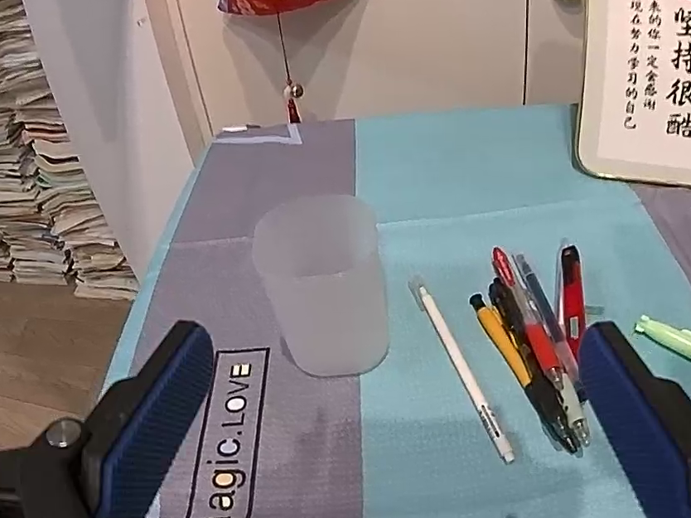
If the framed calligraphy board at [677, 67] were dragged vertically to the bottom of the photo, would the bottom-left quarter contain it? No
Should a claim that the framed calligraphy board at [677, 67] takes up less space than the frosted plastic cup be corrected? Yes
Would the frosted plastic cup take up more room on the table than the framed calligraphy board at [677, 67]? No
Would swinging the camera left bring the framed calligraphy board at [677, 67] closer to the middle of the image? No
